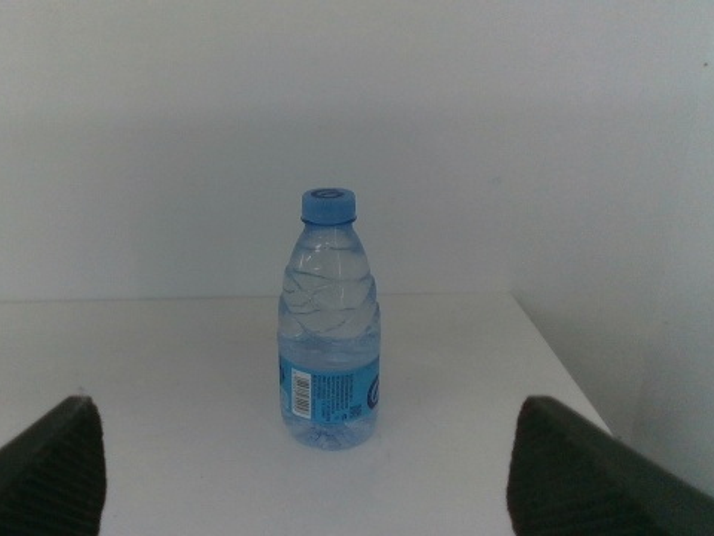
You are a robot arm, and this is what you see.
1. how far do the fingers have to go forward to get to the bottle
Around 10.3 inches.
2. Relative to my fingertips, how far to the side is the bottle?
Right 1.1 inches.
